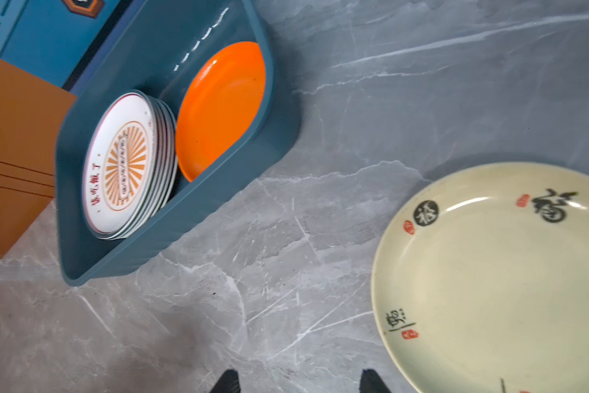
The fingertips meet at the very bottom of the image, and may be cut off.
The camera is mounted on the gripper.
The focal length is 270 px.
- With depth held fixed, what translation aligns the gripper with the orange plate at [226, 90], in cm?
- 7.8 cm to the left and 8.4 cm up
- Work out how far the gripper fingertips are from the plastic bin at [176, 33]. Use cm.
- 39.8 cm
- I need the approach-axis distance from the fingertips to the orange plate. Use cm.
- 27.8 cm
